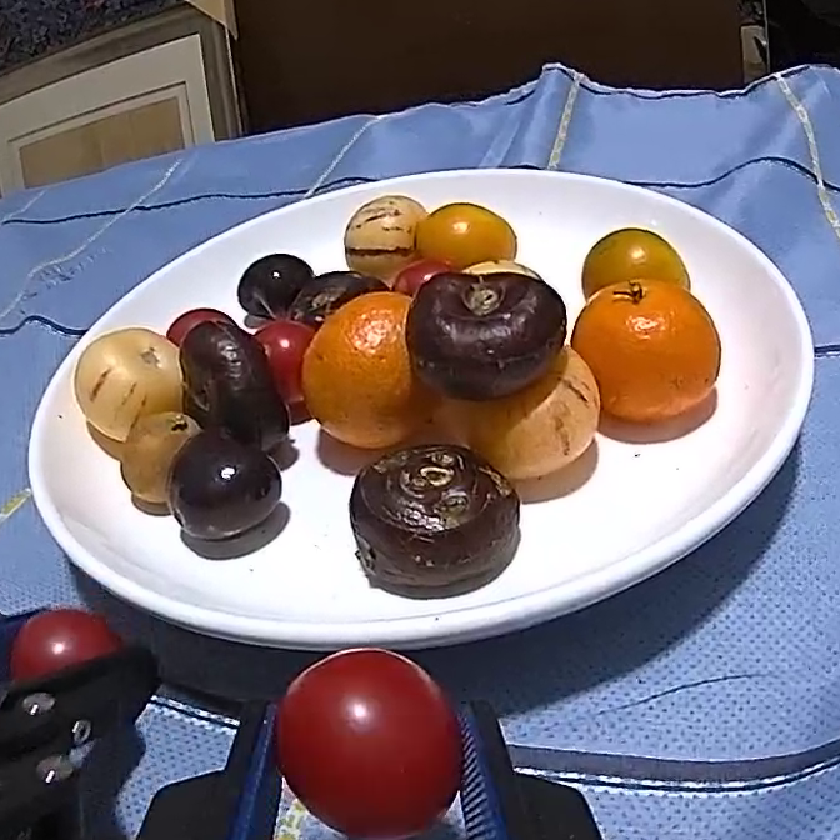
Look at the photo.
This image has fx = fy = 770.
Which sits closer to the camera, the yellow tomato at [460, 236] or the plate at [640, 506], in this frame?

The plate is closest.

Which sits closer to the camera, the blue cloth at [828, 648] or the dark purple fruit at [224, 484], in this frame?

The blue cloth is closest.

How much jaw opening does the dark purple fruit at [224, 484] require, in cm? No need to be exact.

Approximately 3 centimetres.

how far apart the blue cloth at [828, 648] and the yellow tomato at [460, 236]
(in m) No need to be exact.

My estimate is 0.19 metres.

